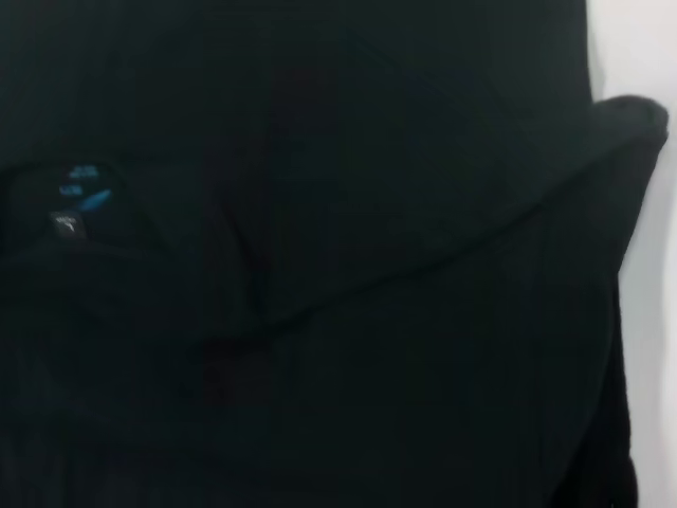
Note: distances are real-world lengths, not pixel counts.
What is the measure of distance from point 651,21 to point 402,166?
113 millimetres

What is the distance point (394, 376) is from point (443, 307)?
3.3 centimetres

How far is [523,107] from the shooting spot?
0.266 metres

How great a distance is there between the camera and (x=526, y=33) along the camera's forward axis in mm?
276

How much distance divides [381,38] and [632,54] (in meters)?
0.111

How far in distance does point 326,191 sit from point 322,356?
0.241 ft

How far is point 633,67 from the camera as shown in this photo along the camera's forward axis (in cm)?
25.3

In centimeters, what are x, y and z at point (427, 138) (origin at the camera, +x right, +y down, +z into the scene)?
(3.6, -5.1, 27.8)

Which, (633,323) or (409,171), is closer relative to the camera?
(633,323)

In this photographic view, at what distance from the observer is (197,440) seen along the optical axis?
261 millimetres

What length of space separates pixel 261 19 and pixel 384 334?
0.188 m

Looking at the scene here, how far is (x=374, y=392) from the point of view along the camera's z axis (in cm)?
24.3

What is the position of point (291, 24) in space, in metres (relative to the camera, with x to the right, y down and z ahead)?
(-0.027, -0.118, 0.329)

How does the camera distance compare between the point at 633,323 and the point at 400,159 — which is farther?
the point at 400,159

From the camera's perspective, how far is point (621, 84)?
0.827 ft

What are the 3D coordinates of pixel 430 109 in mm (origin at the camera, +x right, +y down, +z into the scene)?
(37, -64, 283)

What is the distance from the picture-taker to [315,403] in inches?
9.80

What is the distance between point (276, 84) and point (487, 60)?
0.103 m

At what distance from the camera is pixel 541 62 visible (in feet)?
0.883

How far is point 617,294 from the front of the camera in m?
0.224

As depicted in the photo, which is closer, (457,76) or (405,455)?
(405,455)
